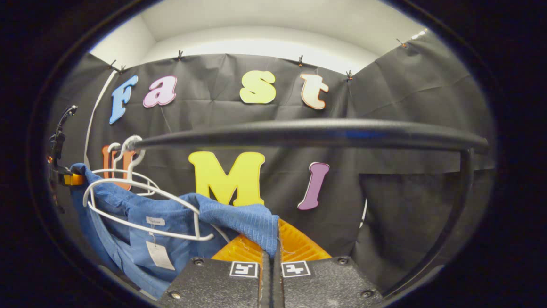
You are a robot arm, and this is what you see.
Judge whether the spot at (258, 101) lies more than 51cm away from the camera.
yes

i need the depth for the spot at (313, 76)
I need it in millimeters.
889mm

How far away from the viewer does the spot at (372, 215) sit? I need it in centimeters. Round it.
61cm

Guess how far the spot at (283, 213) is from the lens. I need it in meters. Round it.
0.66m

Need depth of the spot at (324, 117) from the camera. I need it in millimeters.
811mm

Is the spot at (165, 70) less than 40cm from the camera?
no

